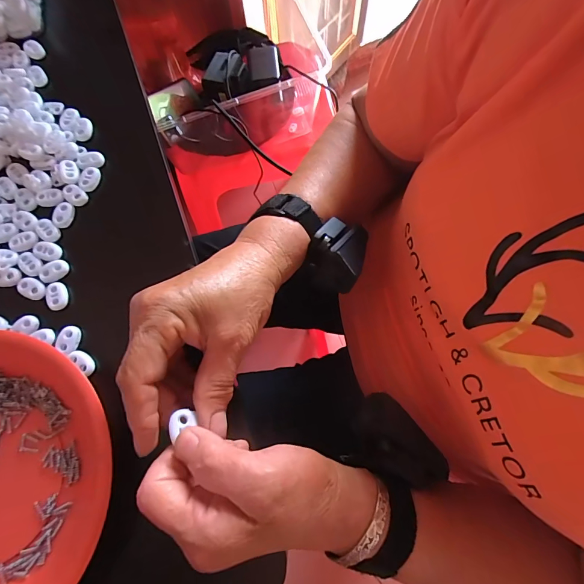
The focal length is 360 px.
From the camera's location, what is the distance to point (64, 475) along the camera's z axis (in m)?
0.24

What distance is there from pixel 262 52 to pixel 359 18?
25.36 inches

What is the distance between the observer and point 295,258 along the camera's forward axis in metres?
0.26

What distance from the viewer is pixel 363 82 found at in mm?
1364

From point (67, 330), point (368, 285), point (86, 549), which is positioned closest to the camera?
point (86, 549)

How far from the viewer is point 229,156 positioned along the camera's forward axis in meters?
0.64

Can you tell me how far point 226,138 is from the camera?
60.9 centimetres

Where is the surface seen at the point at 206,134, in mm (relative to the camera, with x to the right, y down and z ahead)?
(-142, -260, 593)

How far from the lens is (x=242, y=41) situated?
2.258 ft

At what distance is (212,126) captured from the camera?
1.918 ft

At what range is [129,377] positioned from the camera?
0.611 ft

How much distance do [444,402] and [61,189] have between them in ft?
1.12

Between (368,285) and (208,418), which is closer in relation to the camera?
(208,418)

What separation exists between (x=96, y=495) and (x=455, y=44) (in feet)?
1.09

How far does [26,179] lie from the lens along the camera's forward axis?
30.4 centimetres

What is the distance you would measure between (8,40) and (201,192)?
0.35 metres

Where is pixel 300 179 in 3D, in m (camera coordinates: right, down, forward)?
(0.007, -0.094, 0.299)

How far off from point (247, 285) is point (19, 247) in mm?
208

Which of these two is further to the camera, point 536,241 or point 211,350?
point 211,350

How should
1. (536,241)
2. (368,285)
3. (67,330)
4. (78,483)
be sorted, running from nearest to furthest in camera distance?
(536,241)
(78,483)
(67,330)
(368,285)

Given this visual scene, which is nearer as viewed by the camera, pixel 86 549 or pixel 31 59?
pixel 86 549

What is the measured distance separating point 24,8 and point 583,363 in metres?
0.52

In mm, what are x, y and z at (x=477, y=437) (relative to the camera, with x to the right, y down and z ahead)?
(108, 85, 209)
